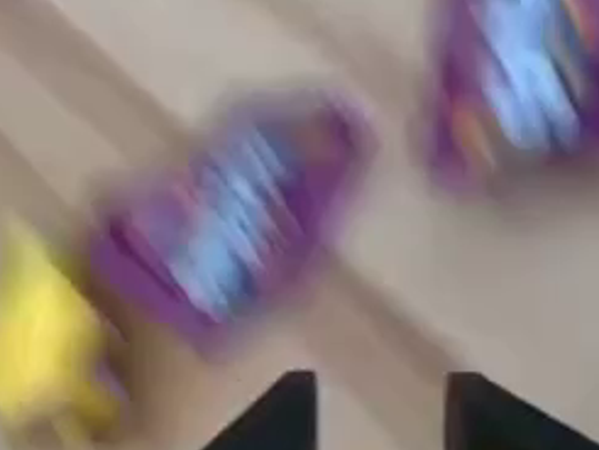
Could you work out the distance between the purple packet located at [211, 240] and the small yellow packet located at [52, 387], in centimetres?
5.6 centimetres
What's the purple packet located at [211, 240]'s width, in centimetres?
4.1 centimetres
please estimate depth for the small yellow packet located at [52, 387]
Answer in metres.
0.203 metres
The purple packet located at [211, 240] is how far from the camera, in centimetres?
20.5 centimetres
